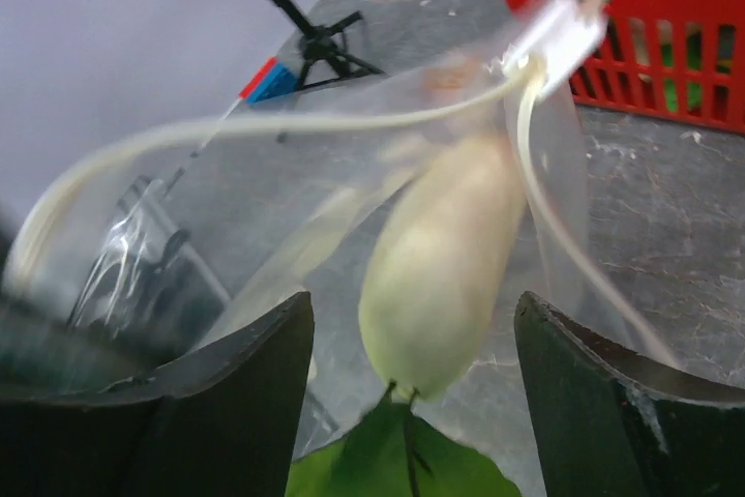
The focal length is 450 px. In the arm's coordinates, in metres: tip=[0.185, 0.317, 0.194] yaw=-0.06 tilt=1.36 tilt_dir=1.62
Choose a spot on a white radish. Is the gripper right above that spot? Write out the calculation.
White radish: pixel (452, 308)
Going straight down, the gripper lands at: (414, 300)
Error right in the image ≈ 0.011 m
Error up in the image ≈ -0.003 m
Image right, in the arm's axes = (cos(yaw), sin(yaw)) = (cos(-0.06), sin(-0.06)) = (0.998, -0.060)
Image up, in the arm's axes = (-sin(yaw), cos(yaw)) = (0.060, 0.998)
Move = error right × image right + error up × image up = 0.011 × (0.998, -0.060) + (-0.003) × (0.060, 0.998) = (0.011, -0.004) m
Target = tip + move = (0.185, 0.317) + (0.011, -0.004) = (0.196, 0.313) m
Distance to move = √(0.011² + (-0.004)²) = 0.012 m
Lined up (within 0.02 m)? 0.012 < 0.02, so yes
